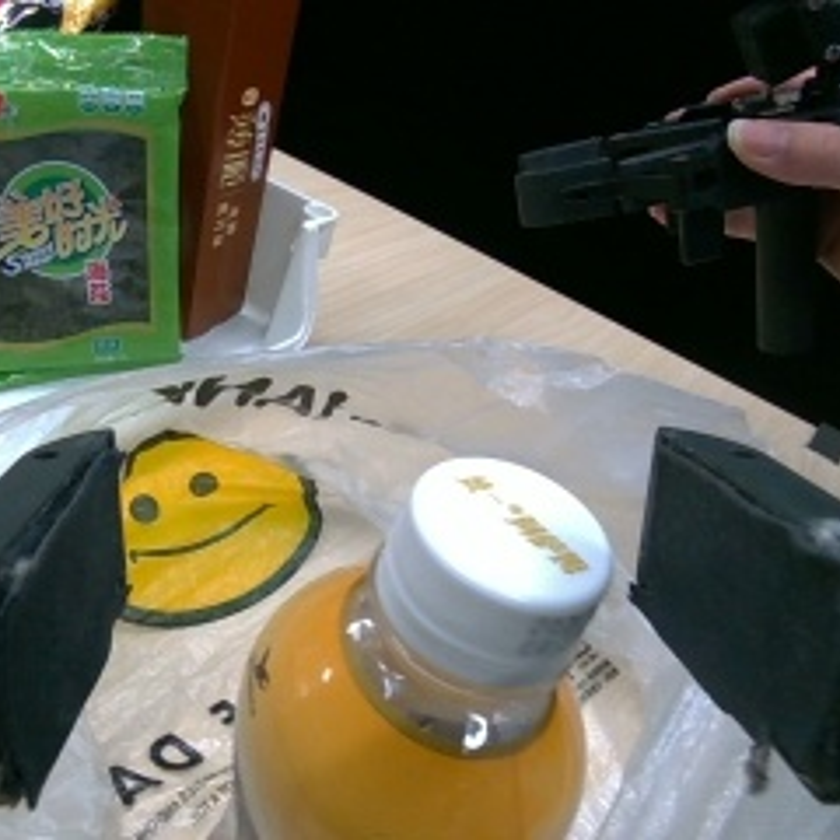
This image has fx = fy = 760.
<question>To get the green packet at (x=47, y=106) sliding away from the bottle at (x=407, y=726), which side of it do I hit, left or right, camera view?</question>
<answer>Right.</answer>
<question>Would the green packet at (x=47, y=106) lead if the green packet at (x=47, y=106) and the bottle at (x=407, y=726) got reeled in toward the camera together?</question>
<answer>No.</answer>
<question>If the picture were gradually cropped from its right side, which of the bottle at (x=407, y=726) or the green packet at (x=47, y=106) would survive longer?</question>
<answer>The green packet.</answer>
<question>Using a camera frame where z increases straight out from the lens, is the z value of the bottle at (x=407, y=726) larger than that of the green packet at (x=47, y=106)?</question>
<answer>No.</answer>
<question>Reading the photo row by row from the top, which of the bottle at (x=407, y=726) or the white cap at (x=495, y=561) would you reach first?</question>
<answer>The white cap.</answer>
